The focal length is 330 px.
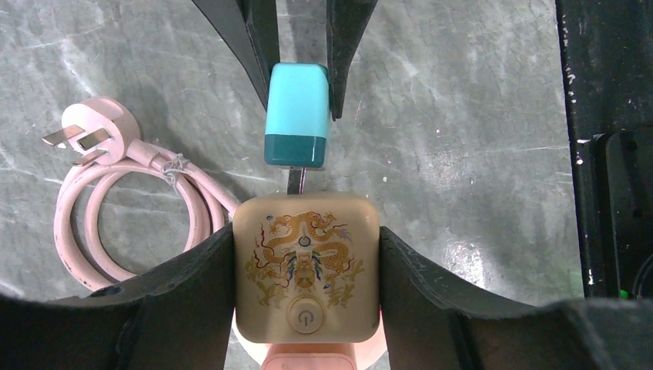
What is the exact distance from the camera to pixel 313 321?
119 millimetres

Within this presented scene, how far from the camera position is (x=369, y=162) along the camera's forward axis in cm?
21.0

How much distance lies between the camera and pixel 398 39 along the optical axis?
0.206m

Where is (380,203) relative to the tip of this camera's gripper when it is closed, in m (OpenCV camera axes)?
(0.041, -0.007, 0.062)

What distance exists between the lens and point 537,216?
0.688ft

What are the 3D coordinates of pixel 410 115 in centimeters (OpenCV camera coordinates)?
(5.3, -4.5, 20.8)

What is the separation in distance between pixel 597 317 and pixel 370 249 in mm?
91

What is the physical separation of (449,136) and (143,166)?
0.617 feet

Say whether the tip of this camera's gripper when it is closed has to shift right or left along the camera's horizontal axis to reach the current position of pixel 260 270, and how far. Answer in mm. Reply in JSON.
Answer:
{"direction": "left", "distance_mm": 18}

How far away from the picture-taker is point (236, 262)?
118 mm

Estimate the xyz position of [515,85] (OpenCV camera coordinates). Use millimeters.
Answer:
(119, -64, 206)

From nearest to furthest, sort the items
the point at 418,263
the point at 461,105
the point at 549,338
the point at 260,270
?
the point at 549,338 < the point at 418,263 < the point at 260,270 < the point at 461,105

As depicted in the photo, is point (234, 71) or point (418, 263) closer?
point (418, 263)

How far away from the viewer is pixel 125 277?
215 mm

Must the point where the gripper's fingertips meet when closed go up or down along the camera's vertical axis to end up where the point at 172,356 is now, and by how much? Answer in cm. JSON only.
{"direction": "down", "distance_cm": 1.8}

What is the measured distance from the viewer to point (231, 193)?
0.699ft

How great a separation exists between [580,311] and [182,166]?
206 mm

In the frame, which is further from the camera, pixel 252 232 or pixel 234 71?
pixel 234 71

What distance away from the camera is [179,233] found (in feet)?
0.706

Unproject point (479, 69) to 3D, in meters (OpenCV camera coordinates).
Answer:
(0.096, -0.073, 0.206)

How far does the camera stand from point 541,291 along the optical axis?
21.2 cm

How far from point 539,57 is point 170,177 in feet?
0.787

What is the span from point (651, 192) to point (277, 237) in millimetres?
226

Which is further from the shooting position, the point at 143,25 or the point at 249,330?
the point at 143,25

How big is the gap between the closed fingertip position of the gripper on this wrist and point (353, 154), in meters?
0.076

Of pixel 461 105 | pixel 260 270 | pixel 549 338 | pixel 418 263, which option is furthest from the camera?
pixel 461 105

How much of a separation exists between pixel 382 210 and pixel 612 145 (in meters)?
0.141
